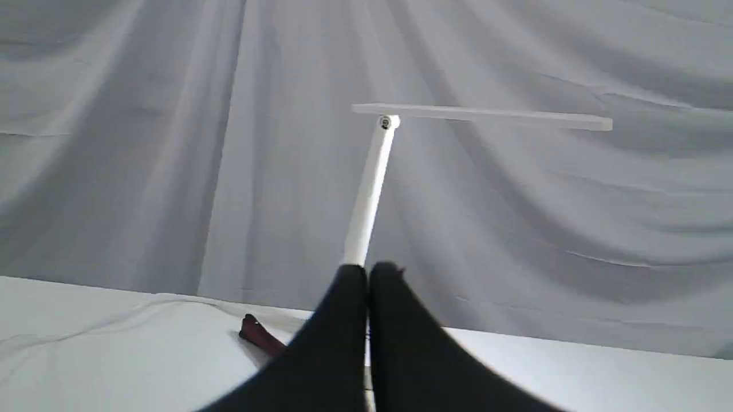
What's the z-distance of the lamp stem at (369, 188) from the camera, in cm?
I'd say 64.6 centimetres.

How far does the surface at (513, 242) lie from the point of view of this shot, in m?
Maybe 1.661 metres.

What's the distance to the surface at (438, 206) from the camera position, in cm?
163.2 centimetres or so.

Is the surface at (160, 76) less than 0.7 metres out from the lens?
No

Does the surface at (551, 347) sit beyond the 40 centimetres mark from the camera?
Yes

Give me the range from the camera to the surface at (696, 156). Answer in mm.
It's roughly 1620 millimetres from the lens.

